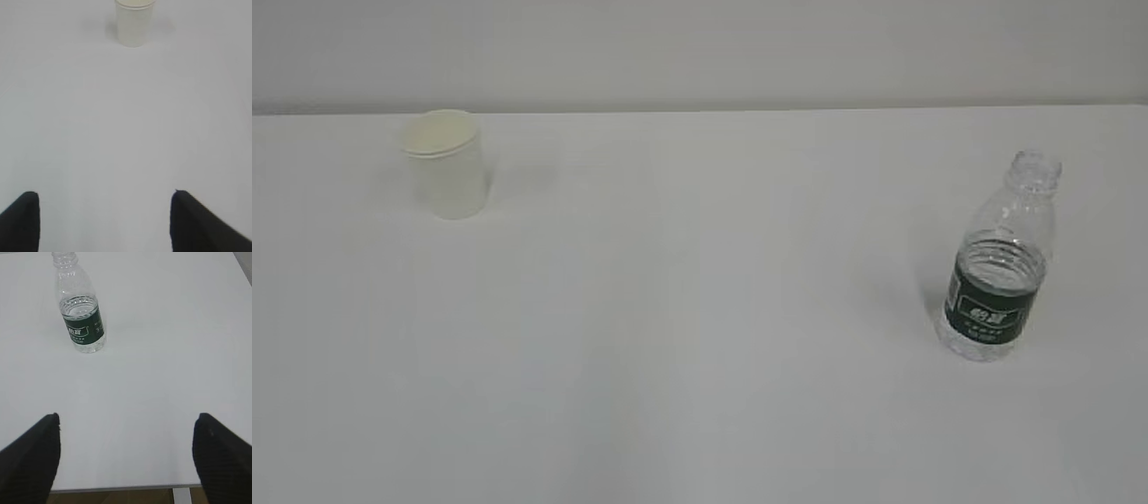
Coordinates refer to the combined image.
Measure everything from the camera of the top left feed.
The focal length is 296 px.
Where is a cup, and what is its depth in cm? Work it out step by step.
Location: (135, 23)
Endpoints: (116, 23), (150, 23)
Apparent size = 150 − 116 = 34 px
Actual size ≈ 6.1 cm
Distance from the camera = focal length × actual size / apparent size = 296 × 6.1 / 34 = 53.1 cm
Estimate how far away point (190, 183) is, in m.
0.37
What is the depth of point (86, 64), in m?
0.52
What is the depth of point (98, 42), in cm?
56.4
